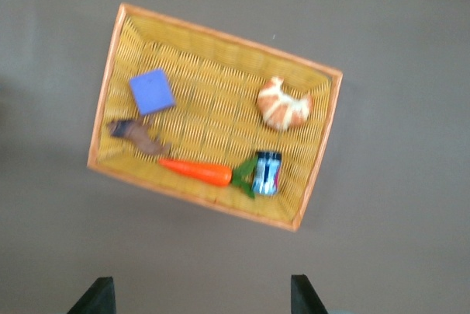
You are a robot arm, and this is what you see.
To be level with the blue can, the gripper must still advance 38 centimetres.
